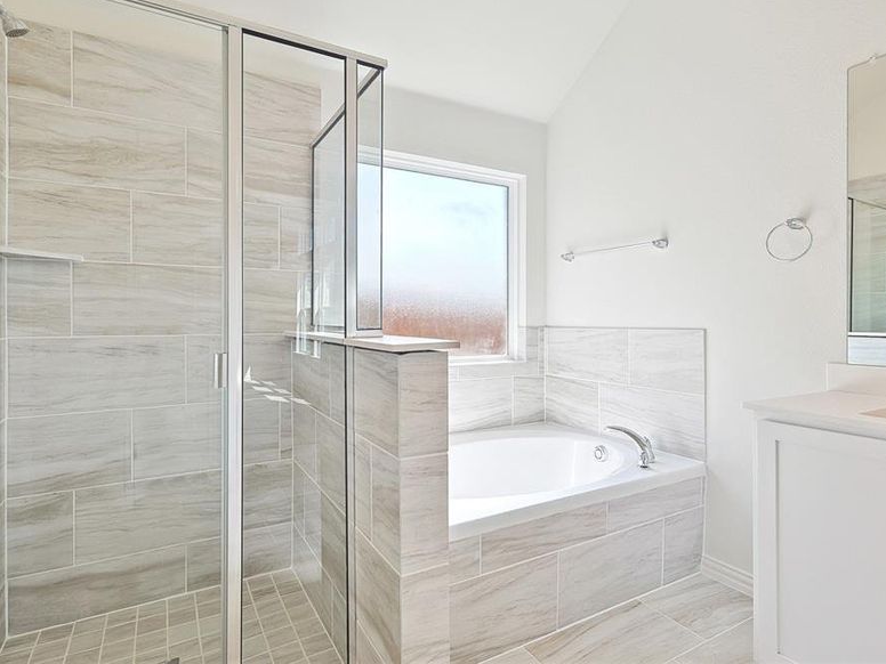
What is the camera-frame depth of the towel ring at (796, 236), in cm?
192.3
